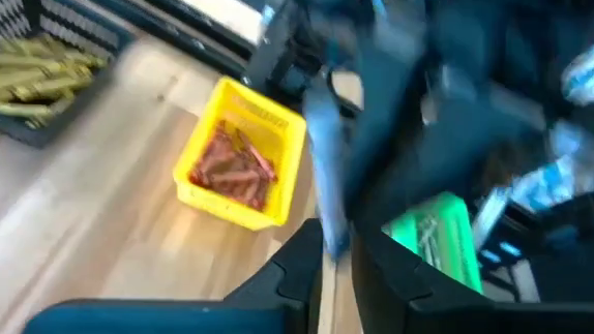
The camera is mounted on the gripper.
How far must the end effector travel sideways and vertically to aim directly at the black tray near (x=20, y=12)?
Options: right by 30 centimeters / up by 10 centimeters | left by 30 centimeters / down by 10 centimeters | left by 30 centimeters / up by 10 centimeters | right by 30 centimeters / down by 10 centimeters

left by 30 centimeters / up by 10 centimeters

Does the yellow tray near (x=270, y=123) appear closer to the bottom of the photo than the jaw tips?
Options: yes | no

no

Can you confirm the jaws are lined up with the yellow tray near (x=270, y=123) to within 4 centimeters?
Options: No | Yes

No

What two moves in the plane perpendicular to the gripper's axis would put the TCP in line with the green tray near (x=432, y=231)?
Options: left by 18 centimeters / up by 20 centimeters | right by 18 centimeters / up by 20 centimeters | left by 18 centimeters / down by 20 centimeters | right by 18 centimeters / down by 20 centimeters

right by 18 centimeters / down by 20 centimeters

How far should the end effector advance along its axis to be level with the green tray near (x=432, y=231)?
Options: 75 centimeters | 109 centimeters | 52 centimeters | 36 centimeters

36 centimeters

